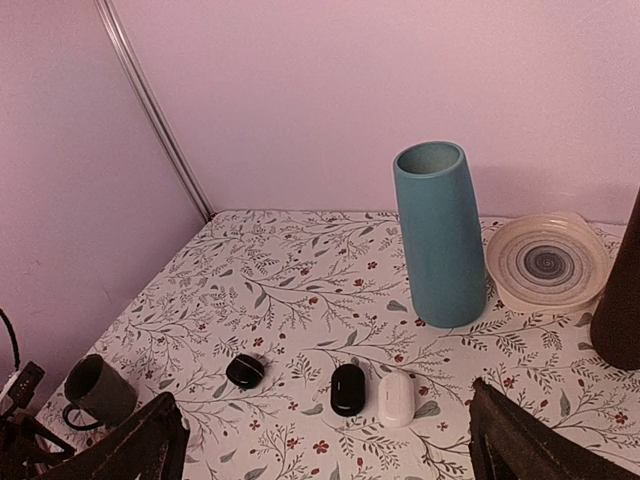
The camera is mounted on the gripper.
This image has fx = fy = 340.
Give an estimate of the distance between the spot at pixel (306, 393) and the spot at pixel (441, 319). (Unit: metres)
0.187 metres
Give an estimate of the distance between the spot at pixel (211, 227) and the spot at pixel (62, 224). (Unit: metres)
0.375 metres
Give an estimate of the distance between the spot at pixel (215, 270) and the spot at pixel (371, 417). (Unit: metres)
0.450 metres
